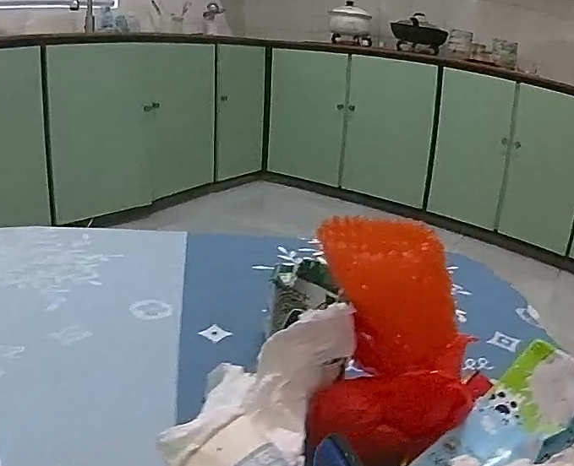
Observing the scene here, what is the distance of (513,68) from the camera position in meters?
2.143

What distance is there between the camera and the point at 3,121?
1493 mm

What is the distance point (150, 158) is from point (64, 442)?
195.5cm

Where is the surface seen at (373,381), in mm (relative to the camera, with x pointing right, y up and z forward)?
(45, -71, 248)

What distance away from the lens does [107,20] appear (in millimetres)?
2312

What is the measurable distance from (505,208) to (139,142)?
1.604 m

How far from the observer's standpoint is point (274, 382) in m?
0.227

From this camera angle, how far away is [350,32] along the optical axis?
8.488ft

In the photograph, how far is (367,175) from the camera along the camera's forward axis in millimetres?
2541

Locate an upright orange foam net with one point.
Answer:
(393,287)

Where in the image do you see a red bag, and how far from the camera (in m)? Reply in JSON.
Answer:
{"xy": [393, 405], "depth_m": 0.232}

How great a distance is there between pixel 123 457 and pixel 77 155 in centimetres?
173.2

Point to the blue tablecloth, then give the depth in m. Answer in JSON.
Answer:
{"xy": [30, 371], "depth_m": 0.294}

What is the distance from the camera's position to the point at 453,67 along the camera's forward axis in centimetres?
217.0

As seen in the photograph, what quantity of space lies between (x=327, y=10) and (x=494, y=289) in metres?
2.801

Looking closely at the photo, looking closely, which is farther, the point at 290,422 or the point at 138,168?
the point at 138,168

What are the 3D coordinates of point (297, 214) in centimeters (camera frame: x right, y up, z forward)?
(4.7, 8.2, 234.0)

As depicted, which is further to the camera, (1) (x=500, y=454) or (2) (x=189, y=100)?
(2) (x=189, y=100)

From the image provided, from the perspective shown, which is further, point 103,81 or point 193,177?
point 193,177

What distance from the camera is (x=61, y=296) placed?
0.393 meters
